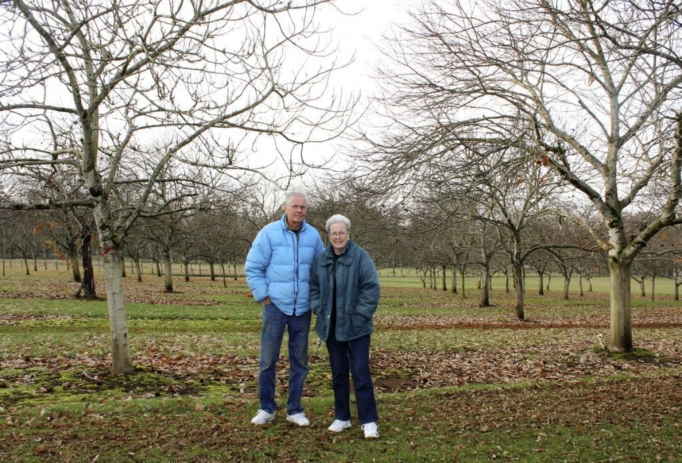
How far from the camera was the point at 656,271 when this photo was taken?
40.2m

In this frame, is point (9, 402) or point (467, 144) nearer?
point (9, 402)

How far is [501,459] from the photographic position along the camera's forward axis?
4.55m

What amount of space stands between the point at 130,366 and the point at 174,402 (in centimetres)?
189

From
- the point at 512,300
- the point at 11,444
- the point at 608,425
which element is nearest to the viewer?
the point at 11,444

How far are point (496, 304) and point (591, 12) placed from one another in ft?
88.3

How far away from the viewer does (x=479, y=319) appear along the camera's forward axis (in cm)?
2127

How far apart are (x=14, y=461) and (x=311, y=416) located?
2748mm

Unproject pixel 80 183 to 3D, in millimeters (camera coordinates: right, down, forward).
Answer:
(-6151, -1131, 12188)

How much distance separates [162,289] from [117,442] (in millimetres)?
29649

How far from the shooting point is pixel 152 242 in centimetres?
4216

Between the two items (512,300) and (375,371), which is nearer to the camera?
(375,371)

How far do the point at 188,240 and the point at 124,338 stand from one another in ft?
110

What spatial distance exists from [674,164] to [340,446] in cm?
728

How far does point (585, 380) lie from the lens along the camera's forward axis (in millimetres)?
8297

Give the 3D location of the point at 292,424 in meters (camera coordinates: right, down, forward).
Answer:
(-0.50, 1.99, 5.33)

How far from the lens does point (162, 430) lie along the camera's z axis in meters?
5.00

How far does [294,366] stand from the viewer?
5.48 m

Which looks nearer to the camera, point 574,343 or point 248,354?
point 248,354

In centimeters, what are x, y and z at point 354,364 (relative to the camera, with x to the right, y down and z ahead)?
(14, 133, 518)

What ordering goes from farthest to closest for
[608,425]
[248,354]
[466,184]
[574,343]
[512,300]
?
[512,300], [574,343], [248,354], [466,184], [608,425]

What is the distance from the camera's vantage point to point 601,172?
10141 mm

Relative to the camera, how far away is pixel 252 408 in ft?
19.1
